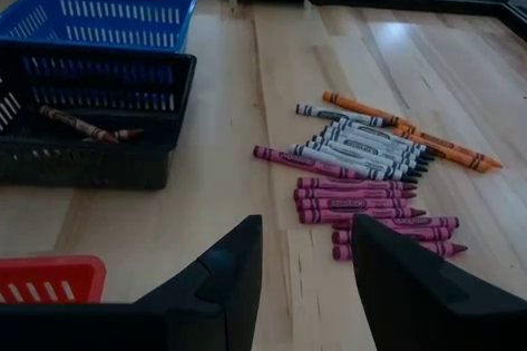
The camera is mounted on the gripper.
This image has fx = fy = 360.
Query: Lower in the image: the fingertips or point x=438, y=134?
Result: In the image, the fingertips appear lower than point x=438, y=134.
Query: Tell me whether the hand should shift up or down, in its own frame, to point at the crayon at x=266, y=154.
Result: In the end effector's frame, pointing straight at the crayon at x=266, y=154 requires the gripper to move down.
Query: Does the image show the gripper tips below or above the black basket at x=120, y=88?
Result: In the image, the gripper tips are below the black basket at x=120, y=88.
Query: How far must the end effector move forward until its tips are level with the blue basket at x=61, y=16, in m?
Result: About 0.293m, forward only.
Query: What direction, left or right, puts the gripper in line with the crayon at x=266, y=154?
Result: Should be left.
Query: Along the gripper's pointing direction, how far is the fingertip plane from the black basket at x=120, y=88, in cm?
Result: The black basket at x=120, y=88 is 20.1cm ahead.
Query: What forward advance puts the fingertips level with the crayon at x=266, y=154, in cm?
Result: Roughly 17.3cm ahead of the tips.
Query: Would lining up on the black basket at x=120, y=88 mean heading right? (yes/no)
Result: no
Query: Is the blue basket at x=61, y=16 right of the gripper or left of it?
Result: My answer: left.
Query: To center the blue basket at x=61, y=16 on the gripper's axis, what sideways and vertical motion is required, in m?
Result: It's 0.222m left and 0.071m up in the gripper's frame.
